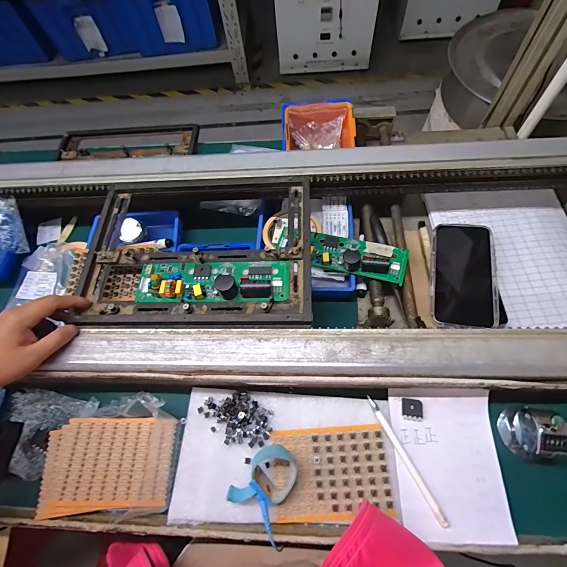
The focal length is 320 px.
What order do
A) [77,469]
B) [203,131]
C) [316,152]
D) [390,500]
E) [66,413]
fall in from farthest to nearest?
1. [203,131]
2. [316,152]
3. [66,413]
4. [77,469]
5. [390,500]

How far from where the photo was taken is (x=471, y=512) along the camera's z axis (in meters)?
0.318

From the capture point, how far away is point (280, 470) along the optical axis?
349mm

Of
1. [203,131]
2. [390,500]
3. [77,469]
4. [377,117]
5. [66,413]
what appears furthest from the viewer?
[203,131]

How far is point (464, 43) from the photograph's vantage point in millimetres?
847

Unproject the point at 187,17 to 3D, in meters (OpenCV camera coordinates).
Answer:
(-0.486, -1.353, 1.631)

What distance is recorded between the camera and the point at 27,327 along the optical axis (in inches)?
14.12

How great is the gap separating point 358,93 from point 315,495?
193.5 centimetres

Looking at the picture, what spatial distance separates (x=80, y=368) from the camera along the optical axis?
372 millimetres

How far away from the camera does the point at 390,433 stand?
35.3 cm

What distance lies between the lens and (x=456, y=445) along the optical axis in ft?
1.127

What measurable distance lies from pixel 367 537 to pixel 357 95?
77.90 inches

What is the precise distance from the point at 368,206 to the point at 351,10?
1.611 m

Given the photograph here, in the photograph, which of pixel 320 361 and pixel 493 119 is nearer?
pixel 320 361

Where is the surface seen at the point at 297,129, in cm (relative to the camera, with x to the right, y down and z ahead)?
(2.5, -26.5, 55.2)

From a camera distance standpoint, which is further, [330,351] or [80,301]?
[80,301]

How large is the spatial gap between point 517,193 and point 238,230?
0.481 meters

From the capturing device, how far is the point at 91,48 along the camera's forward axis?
5.728ft

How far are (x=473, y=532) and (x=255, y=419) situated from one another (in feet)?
0.788

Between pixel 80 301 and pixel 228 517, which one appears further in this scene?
pixel 80 301

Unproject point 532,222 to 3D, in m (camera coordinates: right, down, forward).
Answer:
(0.399, -0.097, 0.514)

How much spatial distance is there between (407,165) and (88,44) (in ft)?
6.855

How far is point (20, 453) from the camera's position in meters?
0.393
